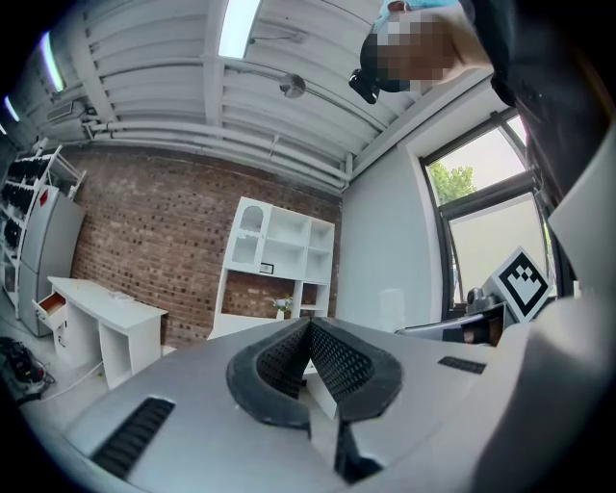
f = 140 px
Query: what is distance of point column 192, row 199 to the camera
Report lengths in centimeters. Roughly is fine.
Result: approximately 127cm
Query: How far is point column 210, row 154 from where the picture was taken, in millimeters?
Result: approximately 1401mm
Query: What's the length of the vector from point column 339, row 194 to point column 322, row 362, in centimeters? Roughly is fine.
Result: approximately 227cm
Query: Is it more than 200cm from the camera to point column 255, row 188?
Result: no
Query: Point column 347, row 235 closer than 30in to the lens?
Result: no
